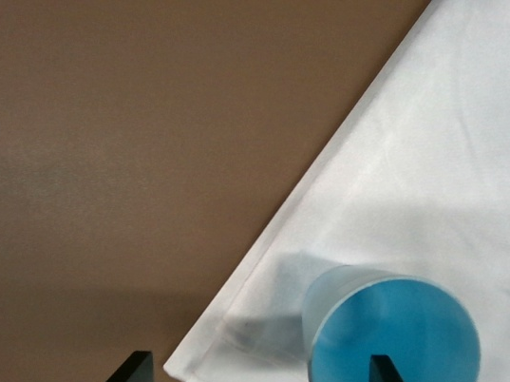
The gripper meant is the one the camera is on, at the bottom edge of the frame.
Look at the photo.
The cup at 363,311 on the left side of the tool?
No
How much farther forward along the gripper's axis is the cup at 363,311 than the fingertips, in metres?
0.071m
